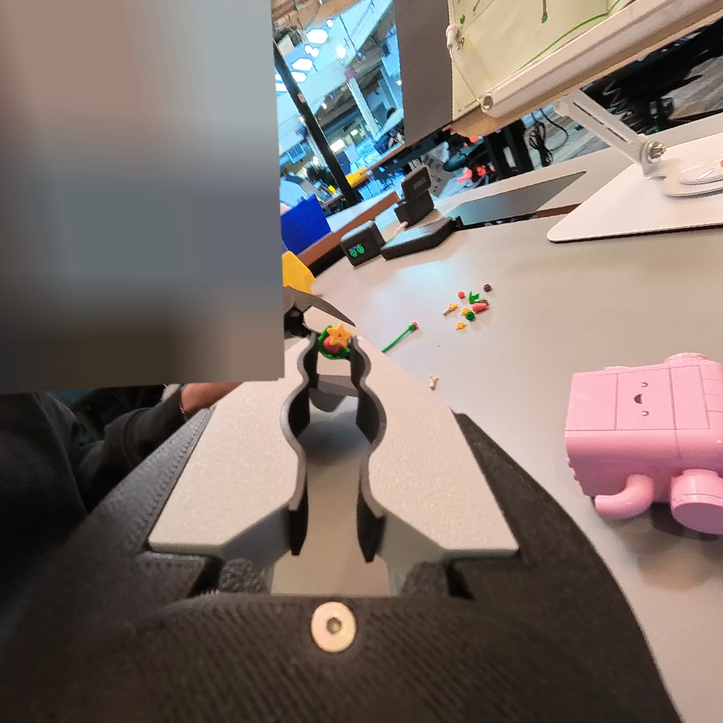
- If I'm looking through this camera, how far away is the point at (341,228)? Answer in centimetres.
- Maybe 93.4 centimetres.
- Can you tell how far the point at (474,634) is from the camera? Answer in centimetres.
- 4.9 centimetres.
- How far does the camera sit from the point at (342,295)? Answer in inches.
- Maybe 25.3 inches.
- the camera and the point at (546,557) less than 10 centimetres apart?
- Yes
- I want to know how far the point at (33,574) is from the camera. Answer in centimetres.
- Roughly 21.1 centimetres from the viewpoint.
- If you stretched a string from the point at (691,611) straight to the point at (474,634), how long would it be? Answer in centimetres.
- The distance is about 11.7 centimetres.
